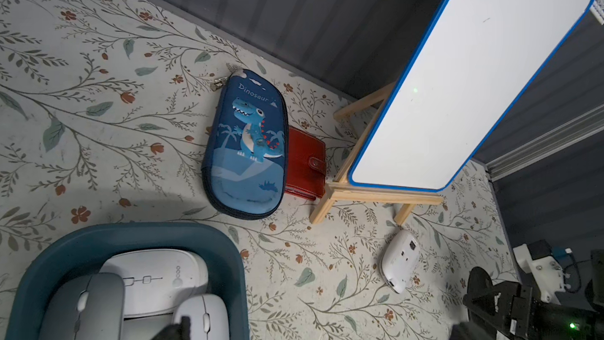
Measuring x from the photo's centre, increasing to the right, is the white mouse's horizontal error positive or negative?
positive

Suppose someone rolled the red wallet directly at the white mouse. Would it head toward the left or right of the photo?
right

